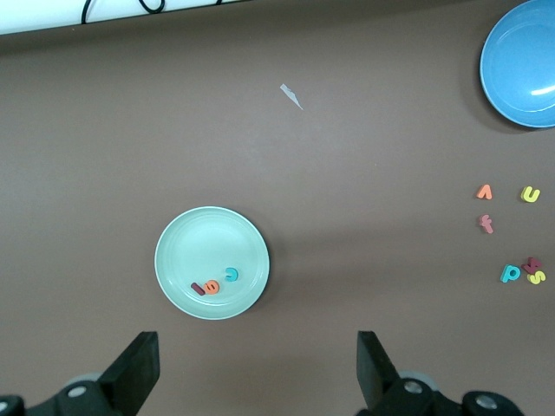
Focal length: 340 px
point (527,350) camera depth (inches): 23.1
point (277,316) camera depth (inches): 23.7
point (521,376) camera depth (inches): 23.3
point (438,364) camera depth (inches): 23.5
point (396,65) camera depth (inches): 21.7
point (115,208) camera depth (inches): 23.5
